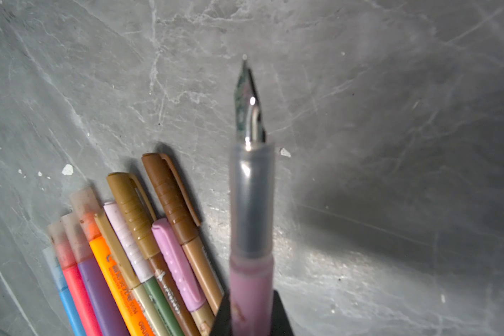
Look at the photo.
**Question:** Is the brown cap at column 160, row 168 closer to the image's left edge than to its right edge?
A) yes
B) no
**Answer:** A)

**Question:** Was the camera aimed too far right to have the brown cap at column 160, row 168 centred?
A) no
B) yes
**Answer:** B)

